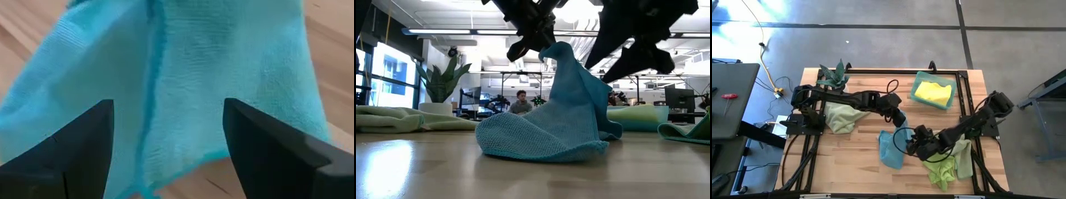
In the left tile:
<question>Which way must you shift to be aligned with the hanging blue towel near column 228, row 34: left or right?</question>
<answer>right</answer>
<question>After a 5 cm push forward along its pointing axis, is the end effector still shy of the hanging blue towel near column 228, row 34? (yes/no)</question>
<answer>yes</answer>
